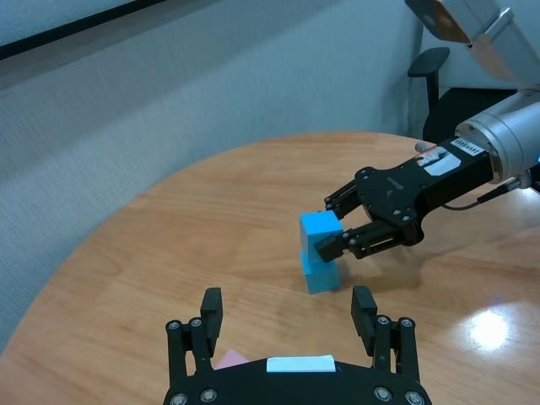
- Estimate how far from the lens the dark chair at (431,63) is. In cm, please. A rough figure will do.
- ~106 centimetres
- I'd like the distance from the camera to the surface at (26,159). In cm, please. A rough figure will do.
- ~41 centimetres
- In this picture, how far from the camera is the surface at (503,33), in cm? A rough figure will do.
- ~22 centimetres
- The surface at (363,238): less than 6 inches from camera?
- no
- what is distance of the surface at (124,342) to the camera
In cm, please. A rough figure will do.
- ~32 centimetres
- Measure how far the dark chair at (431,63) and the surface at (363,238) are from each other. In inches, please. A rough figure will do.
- ~41 inches
